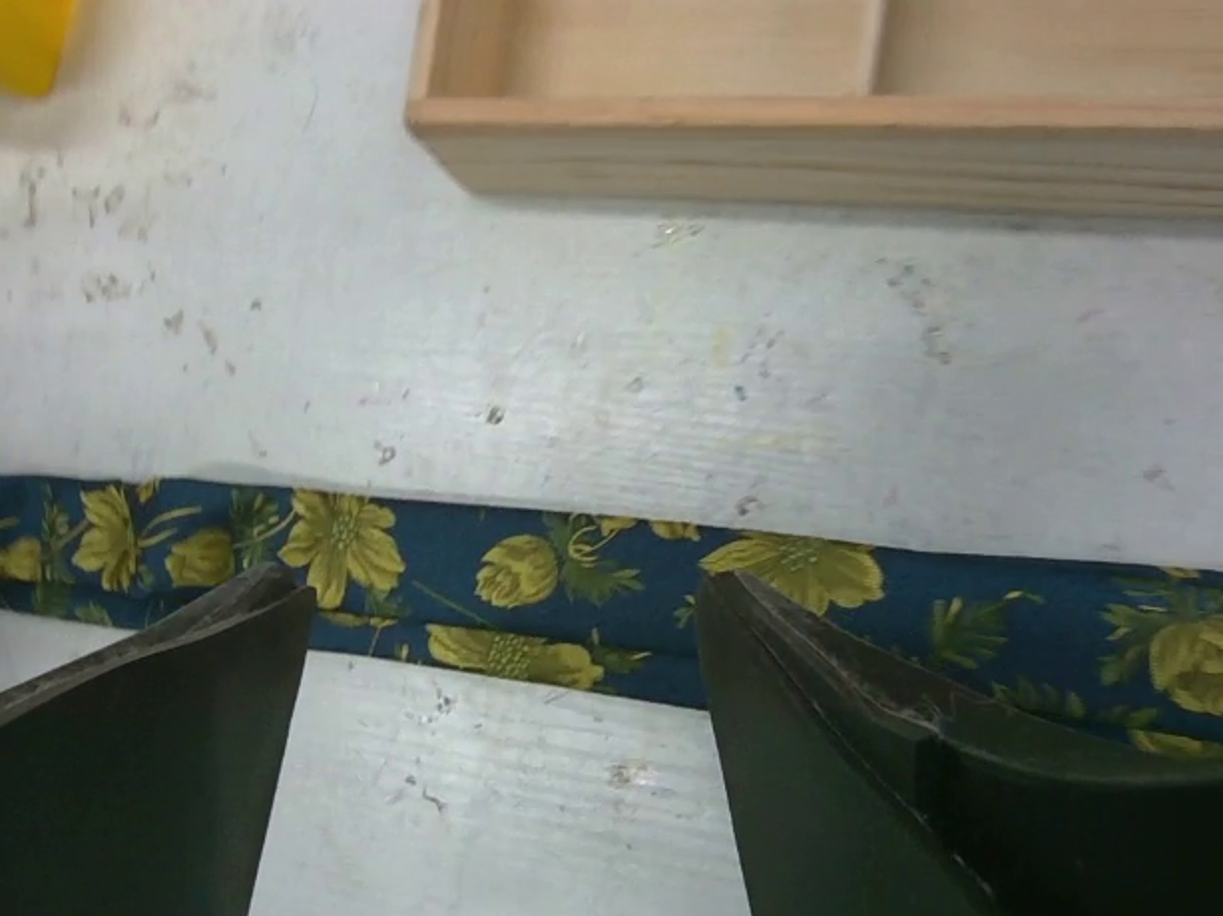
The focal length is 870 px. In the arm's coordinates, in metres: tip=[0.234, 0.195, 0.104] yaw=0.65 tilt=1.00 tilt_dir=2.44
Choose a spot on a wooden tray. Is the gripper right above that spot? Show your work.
Wooden tray: at (1176, 108)
Where the gripper would land: (609, 572)
Gap right in the image ≈ 0.123 m
Gap up in the image ≈ 0.092 m
Image right, in the arm's axes = (cos(yaw), sin(yaw)) = (cos(0.65), sin(0.65)) = (0.796, 0.605)
Image up, in the arm's axes = (-sin(yaw), cos(yaw)) = (-0.605, 0.796)
Move = gap right * image right + gap up * image up = 0.123 * (0.796, 0.605) + 0.092 * (-0.605, 0.796) = (0.042, 0.148) m
Goal = tip + move = (0.234, 0.195) + (0.042, 0.148) = (0.276, 0.343) m
Distance to move = sqrt(0.042^2 + 0.148^2) = 0.154 m
Lined up (within 0.02 m)? 0.154 >= 0.02, so no
